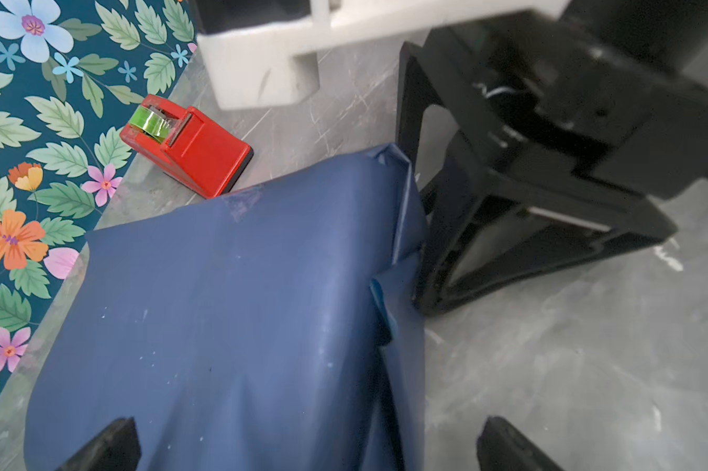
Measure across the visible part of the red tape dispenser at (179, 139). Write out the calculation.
Real size ≈ 12.3 cm
Edge pixels: (136, 109), (237, 179)
Apparent size = √((237 - 136)² + (179 - 109)²) = 123 px
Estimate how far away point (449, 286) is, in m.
0.14
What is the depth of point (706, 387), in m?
0.11
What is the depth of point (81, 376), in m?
0.18
